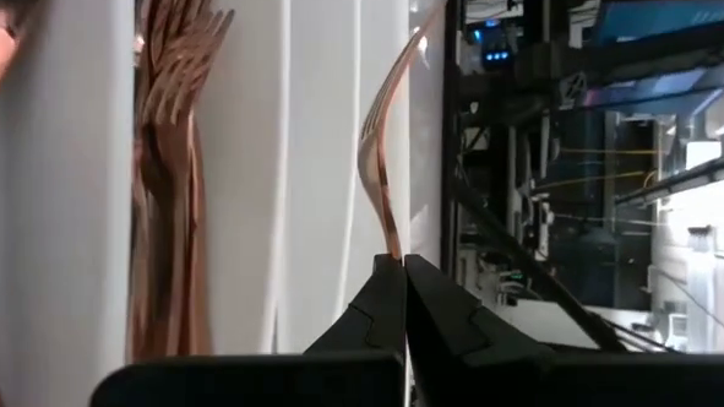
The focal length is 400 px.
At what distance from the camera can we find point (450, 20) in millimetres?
499

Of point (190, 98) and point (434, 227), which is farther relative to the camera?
point (434, 227)

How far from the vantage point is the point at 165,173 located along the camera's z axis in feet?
0.401

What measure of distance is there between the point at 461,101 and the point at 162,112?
50.7cm

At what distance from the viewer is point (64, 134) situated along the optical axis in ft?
0.261

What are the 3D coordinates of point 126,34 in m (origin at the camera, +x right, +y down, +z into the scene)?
(-0.050, -0.036, 0.084)

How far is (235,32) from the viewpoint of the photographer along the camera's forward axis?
13.6 cm

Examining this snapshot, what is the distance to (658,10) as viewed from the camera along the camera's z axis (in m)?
1.016

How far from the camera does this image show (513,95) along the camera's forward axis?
54.6 centimetres

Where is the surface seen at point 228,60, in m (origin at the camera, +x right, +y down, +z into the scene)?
(-0.046, -0.049, 0.136)

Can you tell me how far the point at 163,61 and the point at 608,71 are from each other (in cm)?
52.8

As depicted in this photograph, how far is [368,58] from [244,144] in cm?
13.4

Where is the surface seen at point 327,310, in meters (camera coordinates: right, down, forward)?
(-0.018, 0.056, 0.208)

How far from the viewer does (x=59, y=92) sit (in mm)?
78

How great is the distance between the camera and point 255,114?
13.9 cm

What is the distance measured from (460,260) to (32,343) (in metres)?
0.527

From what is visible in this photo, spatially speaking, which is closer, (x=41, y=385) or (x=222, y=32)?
(x=41, y=385)

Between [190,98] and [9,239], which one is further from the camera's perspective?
[190,98]

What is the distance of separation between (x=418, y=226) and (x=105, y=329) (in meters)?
0.340

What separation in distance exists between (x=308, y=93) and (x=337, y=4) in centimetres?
4.8

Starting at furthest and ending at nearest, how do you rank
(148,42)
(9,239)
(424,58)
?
(424,58), (148,42), (9,239)

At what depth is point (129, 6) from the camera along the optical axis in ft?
0.274

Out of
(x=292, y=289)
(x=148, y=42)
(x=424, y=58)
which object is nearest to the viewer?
(x=148, y=42)
